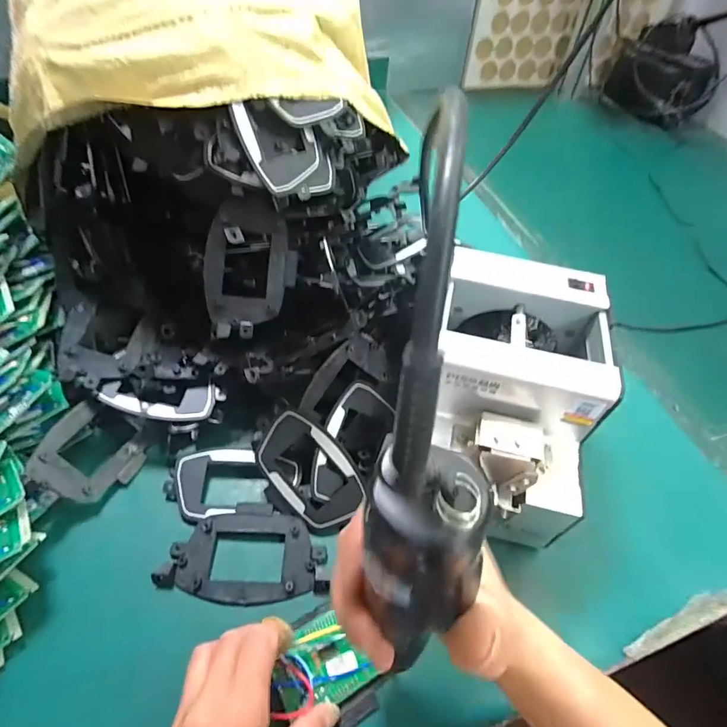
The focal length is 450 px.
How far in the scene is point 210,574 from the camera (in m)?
0.341

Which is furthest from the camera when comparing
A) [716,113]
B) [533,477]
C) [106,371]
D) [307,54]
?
[716,113]

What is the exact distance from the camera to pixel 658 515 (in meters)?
0.407

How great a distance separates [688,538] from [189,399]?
1.486 ft

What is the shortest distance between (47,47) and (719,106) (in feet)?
3.571

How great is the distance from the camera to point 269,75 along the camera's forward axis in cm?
33.0

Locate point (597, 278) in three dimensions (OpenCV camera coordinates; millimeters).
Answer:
(184, -67, 356)

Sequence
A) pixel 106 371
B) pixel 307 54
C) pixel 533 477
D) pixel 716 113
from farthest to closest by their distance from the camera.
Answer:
pixel 716 113, pixel 106 371, pixel 307 54, pixel 533 477

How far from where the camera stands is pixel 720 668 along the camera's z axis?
47.3 cm

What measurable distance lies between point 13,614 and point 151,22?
423 millimetres

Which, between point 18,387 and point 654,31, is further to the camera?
point 654,31

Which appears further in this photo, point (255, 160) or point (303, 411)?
point (303, 411)

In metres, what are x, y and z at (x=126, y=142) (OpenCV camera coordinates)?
(-0.191, -0.178, 0.365)

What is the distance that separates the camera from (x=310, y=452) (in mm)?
371

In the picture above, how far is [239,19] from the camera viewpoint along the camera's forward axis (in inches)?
12.75

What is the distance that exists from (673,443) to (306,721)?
15.63 inches

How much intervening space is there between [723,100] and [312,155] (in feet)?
3.078

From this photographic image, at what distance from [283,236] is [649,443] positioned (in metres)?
0.390

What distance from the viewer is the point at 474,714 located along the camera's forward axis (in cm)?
29.2

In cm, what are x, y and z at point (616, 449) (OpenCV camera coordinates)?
(24.0, 8.2, 42.9)

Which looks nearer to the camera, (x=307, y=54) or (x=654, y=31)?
(x=307, y=54)

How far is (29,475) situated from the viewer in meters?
0.333

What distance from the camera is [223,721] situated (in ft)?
0.757
